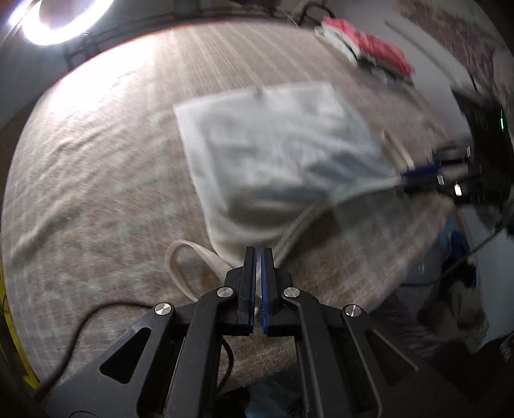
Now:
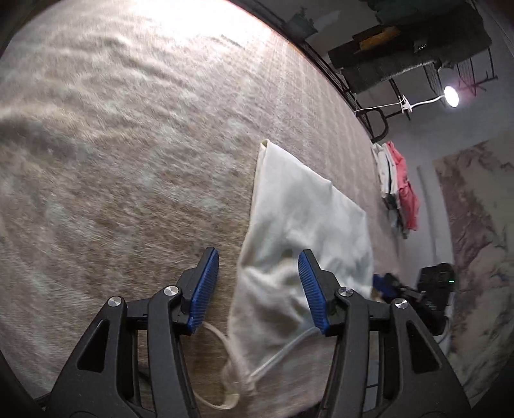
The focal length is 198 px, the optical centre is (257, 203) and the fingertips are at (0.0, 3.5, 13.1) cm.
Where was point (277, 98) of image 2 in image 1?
[178, 73]
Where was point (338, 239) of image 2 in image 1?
[286, 122]
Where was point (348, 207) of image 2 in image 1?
[290, 93]
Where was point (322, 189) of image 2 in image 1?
[245, 99]
